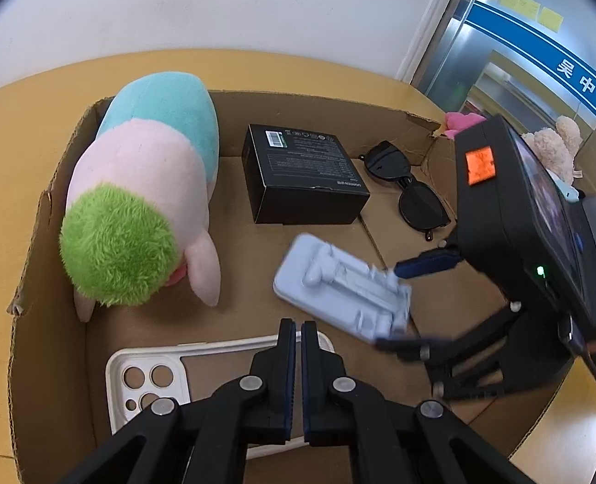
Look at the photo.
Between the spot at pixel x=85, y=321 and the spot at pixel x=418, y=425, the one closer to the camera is the spot at pixel x=418, y=425.
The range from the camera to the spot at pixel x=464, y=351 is 0.130 metres.
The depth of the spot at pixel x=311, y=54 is 0.692 metres.
